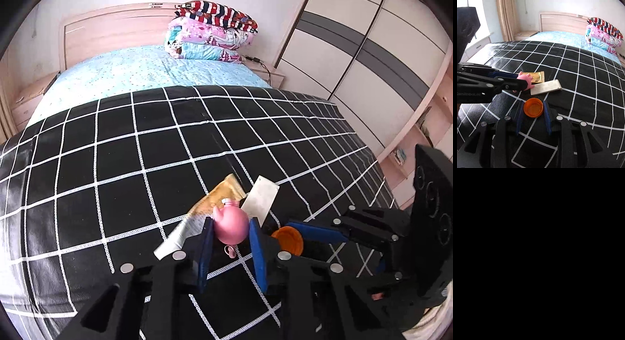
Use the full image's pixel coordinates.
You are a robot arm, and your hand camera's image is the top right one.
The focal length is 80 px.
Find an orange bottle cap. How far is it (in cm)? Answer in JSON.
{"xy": [533, 107], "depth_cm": 11.6}
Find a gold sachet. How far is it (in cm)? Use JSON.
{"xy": [537, 77], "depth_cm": 16.6}
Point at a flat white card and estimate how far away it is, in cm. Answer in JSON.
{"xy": [546, 87], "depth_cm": 14.4}
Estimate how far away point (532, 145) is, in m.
0.090
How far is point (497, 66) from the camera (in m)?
0.218
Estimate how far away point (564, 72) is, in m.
0.171
